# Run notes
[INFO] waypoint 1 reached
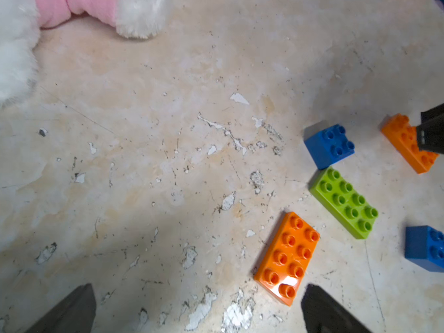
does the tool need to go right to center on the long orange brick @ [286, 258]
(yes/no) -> Yes.
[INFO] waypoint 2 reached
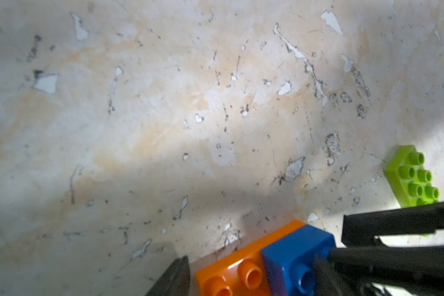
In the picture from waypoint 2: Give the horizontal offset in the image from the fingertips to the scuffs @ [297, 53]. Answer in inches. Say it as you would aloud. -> Right: one inch.
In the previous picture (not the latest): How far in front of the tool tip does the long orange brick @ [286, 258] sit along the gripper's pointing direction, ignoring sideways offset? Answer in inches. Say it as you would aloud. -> Three inches.
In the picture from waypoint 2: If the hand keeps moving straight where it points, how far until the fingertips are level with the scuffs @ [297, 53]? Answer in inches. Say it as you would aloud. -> Three inches.
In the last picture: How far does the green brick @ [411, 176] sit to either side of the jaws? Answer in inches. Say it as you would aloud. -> Right: four inches.
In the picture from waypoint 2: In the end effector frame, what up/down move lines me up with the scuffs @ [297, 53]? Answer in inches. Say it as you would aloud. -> Up: three inches.
